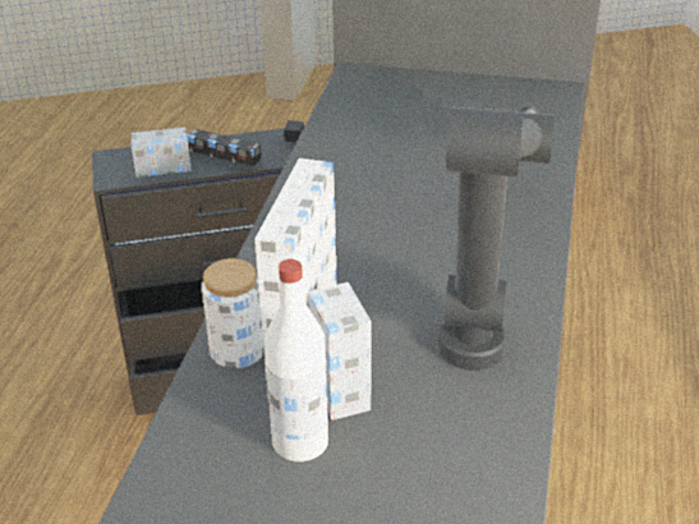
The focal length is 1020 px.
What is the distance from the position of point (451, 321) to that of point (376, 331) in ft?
0.50

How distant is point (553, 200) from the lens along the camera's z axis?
188.6 cm

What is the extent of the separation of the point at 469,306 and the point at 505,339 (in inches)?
4.08

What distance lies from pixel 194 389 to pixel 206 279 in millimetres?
167

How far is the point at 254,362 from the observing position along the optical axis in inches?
60.23

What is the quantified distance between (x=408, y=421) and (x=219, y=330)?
0.30 meters

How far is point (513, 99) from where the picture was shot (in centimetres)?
220.3

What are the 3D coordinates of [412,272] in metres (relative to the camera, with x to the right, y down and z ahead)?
(0.104, 0.018, 1.714)

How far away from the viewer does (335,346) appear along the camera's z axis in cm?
136.3

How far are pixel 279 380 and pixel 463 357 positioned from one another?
0.33 m

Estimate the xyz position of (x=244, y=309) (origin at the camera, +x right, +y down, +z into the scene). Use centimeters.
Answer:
(-15.0, 6.9, 146.2)

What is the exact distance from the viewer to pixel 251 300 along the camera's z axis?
4.798 ft

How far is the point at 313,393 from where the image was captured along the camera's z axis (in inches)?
51.80

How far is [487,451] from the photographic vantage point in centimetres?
139.2

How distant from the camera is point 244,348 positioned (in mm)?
1502

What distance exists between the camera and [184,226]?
2427mm

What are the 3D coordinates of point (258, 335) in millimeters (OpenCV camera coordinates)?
(-135, 109, 1512)
